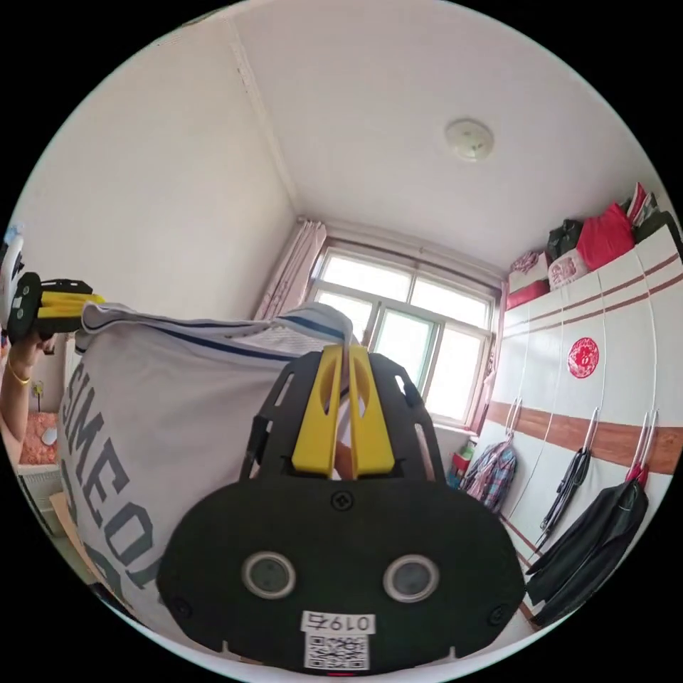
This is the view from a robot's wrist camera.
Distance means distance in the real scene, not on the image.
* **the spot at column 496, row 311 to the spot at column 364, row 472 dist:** 11.1 feet
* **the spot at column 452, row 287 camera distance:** 8.8 feet
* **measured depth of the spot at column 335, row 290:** 9.5 feet
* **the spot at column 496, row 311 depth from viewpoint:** 8.2 feet
